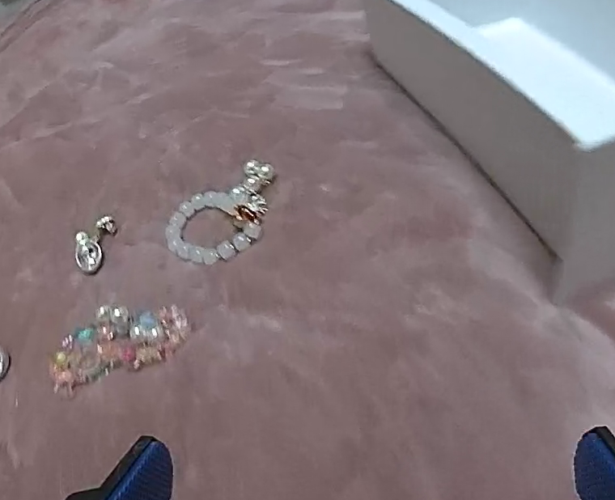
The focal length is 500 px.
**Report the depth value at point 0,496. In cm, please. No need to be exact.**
It's about 22 centimeters away.

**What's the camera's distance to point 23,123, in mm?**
About 460 millimeters.

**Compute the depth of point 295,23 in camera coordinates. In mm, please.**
480 millimeters, roughly.

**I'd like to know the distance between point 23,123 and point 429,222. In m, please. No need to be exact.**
About 0.44 meters, straight-line.

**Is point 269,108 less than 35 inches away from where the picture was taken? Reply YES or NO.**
YES.

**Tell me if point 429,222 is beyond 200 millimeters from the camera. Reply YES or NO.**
YES.

